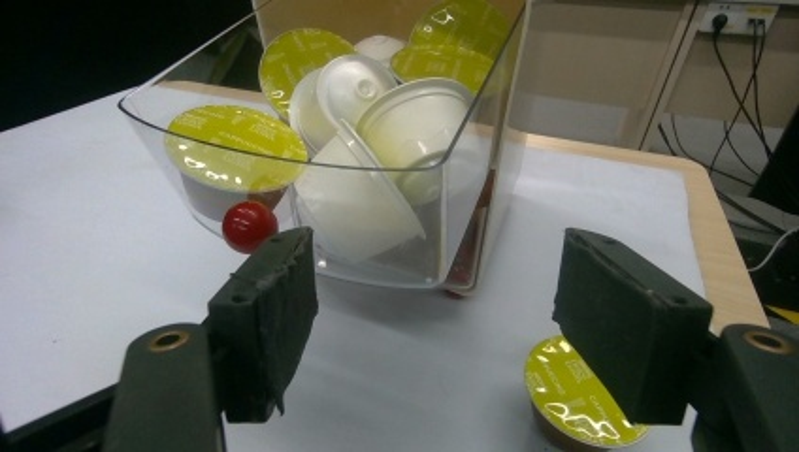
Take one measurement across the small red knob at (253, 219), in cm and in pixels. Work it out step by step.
Actual span ≈ 1.7 cm
Edge pixels: (226, 242), (269, 207)
Span in the image = √((269 − 226)² + (242 − 207)²) = 55 px
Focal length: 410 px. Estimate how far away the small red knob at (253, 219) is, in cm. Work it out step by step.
Depth = focal length × actual span ÷ span in the image = 410 × 1.7 ÷ 55 = 12.7 cm
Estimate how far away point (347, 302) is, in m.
0.263
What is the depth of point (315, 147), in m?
0.177
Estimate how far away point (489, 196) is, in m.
0.204
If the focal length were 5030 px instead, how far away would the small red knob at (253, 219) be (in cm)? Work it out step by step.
Depth = focal length × actual span ÷ span in the image = 5030 × 1.7 ÷ 55 = 155.5 cm
